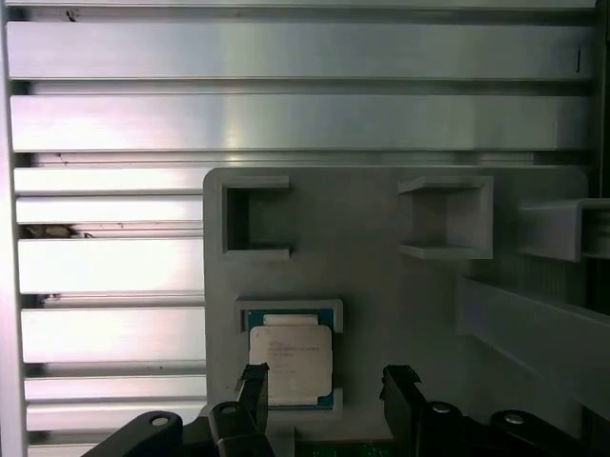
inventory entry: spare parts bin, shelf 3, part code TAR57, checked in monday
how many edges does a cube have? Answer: 12 edges
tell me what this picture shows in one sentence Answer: a view down past two black gripper fingers at a grey fixture with a cpu in one of its holders, next to a slatted metal surface.
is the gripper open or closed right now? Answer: it's open
From the camera, how far is the cpu @ (291, 360), in centimetres? Don't use digits. Answer: Twenty centimetres
Pixel (233, 281) and the cpu @ (291, 360): distance, in centimetres? Don't use digits. Answer: Five centimetres
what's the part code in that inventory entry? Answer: TAR57
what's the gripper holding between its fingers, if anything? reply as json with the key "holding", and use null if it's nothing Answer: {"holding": null}
Depth of pixel (576, 102) from the viewer, in centimetres? Don't use digits. Answer: Twenty-one centimetres
